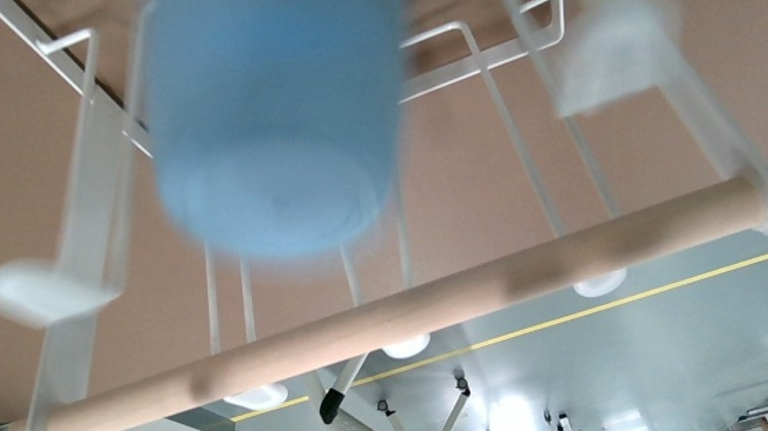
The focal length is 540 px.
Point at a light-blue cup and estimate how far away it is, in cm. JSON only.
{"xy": [274, 61], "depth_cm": 12.7}
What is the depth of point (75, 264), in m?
0.148
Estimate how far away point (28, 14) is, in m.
0.227
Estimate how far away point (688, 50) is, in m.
0.307
